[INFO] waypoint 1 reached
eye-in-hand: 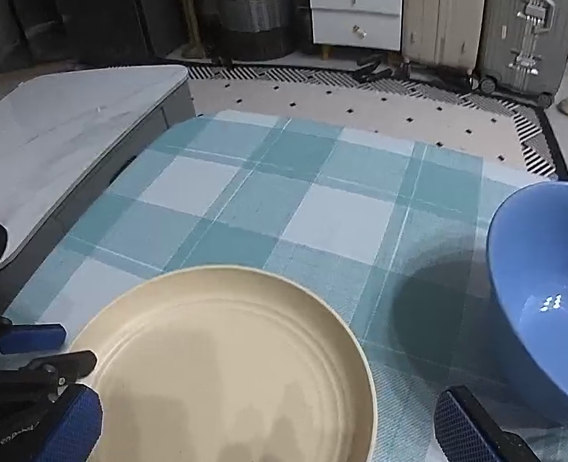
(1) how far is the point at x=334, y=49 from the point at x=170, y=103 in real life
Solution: 1.06 meters
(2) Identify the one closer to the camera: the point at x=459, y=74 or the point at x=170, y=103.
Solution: The point at x=170, y=103
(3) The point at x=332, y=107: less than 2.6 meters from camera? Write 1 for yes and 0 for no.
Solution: 1
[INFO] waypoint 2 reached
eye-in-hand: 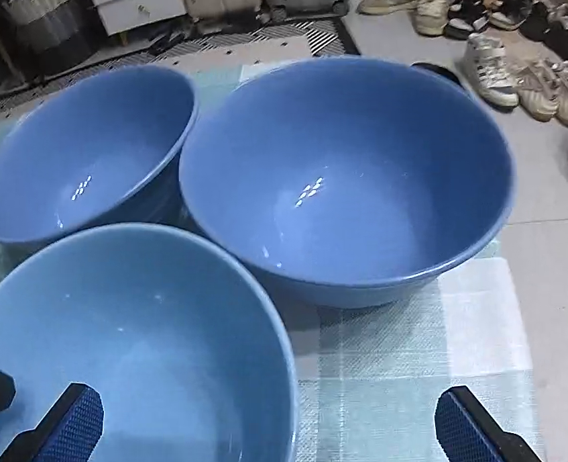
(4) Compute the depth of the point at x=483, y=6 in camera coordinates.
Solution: 1.28 meters
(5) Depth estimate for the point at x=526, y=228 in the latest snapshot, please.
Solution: 0.78 meters
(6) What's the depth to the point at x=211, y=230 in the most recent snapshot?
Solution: 0.17 meters
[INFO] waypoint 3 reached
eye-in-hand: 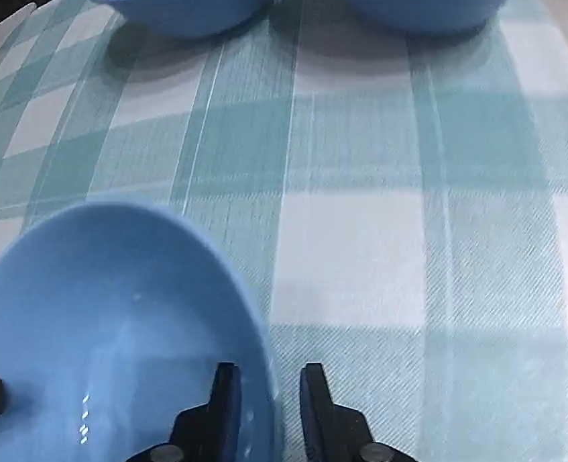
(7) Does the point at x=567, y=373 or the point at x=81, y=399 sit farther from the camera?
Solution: The point at x=81, y=399
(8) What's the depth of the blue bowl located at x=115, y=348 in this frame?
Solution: 0.20 meters
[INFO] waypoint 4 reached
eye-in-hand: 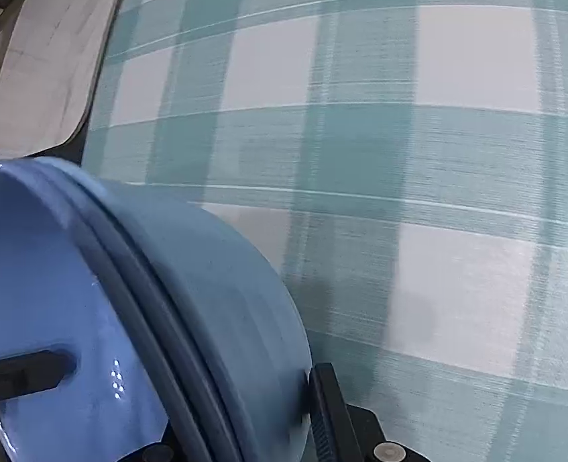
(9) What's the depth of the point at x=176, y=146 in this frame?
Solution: 0.33 meters
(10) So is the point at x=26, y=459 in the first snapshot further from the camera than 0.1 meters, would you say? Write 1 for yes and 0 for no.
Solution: 0
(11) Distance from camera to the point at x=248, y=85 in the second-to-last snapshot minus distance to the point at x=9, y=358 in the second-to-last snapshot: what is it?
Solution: 0.11 meters
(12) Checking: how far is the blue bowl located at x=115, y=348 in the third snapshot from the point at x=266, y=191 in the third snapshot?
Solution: 0.12 meters
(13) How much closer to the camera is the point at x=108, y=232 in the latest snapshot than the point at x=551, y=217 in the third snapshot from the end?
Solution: 0.71 meters
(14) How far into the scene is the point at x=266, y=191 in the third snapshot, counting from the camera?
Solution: 0.24 meters
